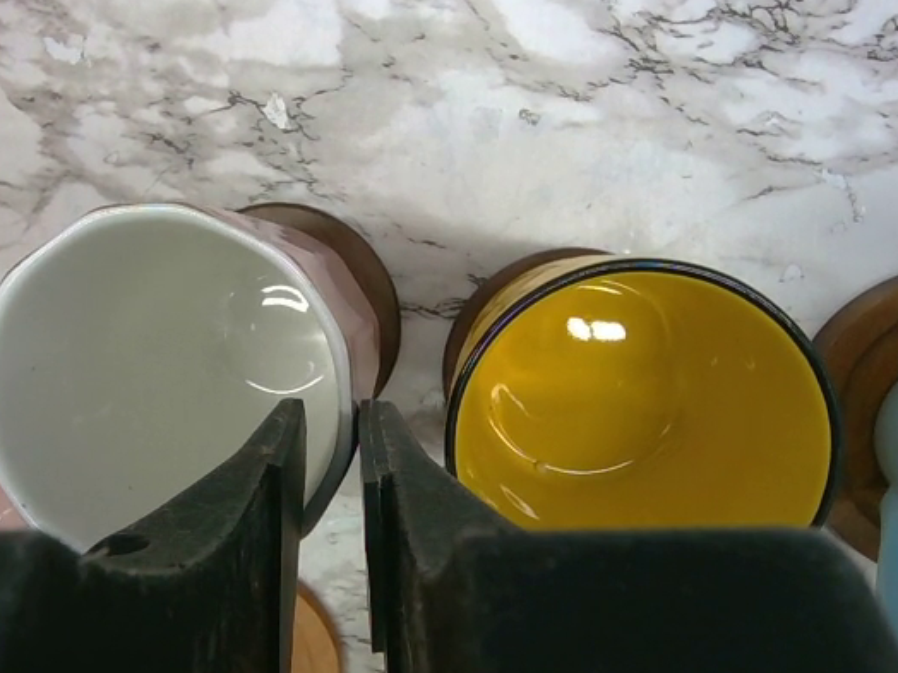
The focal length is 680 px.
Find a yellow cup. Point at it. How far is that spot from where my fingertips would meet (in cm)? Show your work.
Where the fingertips would meet: at (333, 411), depth ≈ 14.9 cm
Yellow cup: at (629, 393), depth ≈ 23.4 cm
Forward = object depth - fingertip depth = 23.4 - 14.9 = 8.5 cm
Right of the fingertips ≈ 9.9 cm
Down from the fingertips ≈ 0.4 cm
Distance = sqrt(forward^2 + right^2 + down^2) = sqrt(8.5^2 + 9.9^2 + 0.4^2) = 13.1 cm
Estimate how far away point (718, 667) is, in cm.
3.0
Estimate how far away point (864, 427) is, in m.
0.23
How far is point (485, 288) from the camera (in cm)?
24.3
